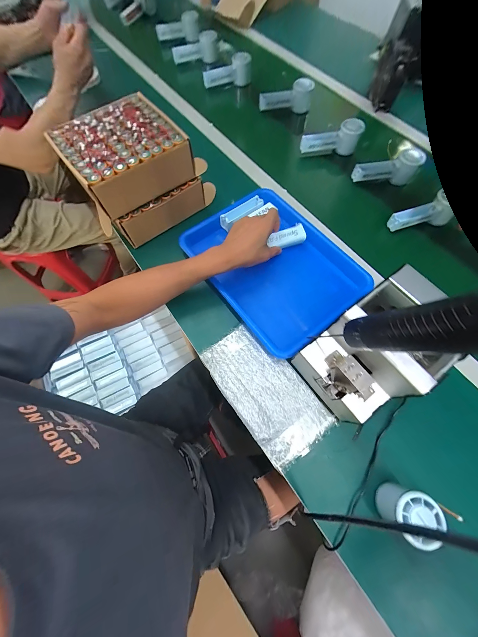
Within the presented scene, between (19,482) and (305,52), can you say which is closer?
(19,482)

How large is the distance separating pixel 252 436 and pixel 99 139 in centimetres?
56.0

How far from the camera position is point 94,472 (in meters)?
0.232

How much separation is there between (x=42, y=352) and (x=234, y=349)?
270 mm

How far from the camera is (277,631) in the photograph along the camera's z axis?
2.577 feet

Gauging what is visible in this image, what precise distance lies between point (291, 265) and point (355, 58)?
1468mm

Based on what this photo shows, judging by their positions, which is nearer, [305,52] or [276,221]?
[276,221]

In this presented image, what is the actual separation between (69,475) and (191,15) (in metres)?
1.204

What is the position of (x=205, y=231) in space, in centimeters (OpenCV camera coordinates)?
(-7.5, -19.0, 51.4)

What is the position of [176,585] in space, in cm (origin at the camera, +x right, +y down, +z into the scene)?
(-6.3, 27.0, 23.5)

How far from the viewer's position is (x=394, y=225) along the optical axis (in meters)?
0.505

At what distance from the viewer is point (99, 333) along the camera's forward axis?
807 mm

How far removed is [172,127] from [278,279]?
0.342 meters

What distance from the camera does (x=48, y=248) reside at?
2.831 ft

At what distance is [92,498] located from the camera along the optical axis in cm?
20.9

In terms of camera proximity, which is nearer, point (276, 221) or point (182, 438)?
point (276, 221)

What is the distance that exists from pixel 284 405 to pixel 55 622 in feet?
1.028

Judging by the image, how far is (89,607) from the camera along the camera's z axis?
155 mm

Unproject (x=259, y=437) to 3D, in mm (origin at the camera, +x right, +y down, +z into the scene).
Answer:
(32, 188, 366)

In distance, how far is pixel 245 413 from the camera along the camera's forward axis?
0.381 meters

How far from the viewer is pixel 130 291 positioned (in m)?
0.380

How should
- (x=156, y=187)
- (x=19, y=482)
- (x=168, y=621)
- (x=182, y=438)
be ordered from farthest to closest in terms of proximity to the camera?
(x=182, y=438) > (x=156, y=187) > (x=168, y=621) > (x=19, y=482)

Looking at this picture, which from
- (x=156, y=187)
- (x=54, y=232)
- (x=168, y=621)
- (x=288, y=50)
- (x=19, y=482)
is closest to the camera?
(x=19, y=482)
